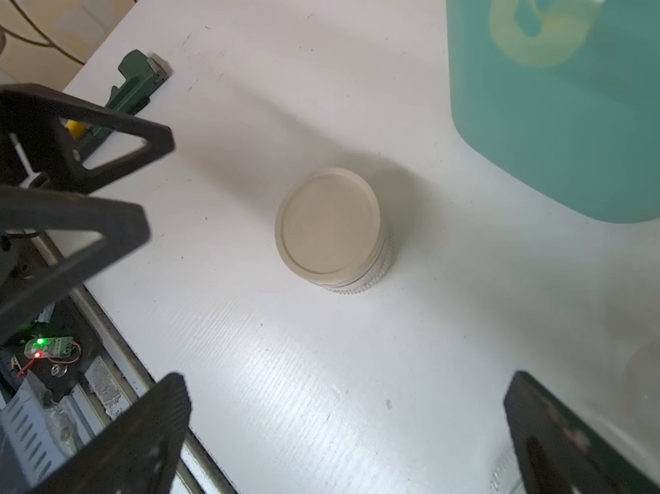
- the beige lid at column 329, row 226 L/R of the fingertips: left
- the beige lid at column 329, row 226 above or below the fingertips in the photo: above
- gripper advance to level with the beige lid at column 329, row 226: 14 cm
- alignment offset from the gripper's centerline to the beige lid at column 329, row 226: left: 1 cm, down: 3 cm
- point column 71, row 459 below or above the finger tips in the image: below
